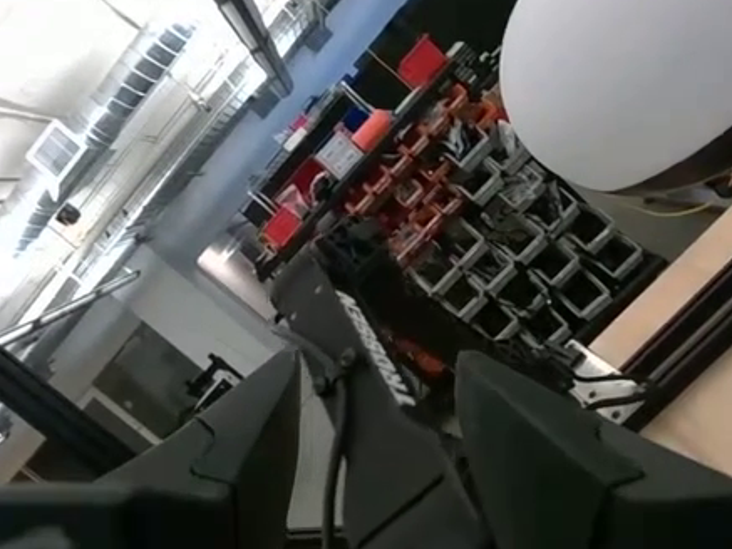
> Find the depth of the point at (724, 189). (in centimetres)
208.1 centimetres
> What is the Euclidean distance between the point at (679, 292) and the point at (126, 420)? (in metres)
5.296 metres
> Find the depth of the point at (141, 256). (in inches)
201.1 inches
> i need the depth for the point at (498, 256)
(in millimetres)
2178 millimetres
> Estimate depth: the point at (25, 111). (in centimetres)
328.3 centimetres
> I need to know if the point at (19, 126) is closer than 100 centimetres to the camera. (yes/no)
no
